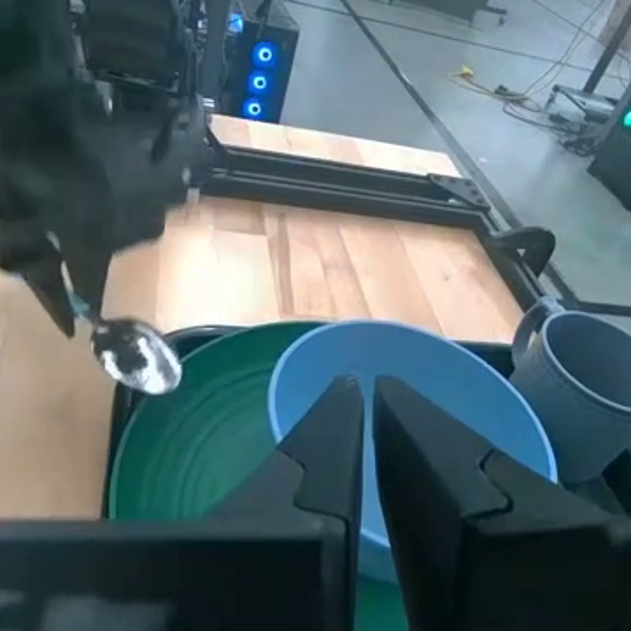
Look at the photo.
How far does the camera sit from the spoon, in cm? Number only.
30.1
to reach the spoon do the jaws go right?
No
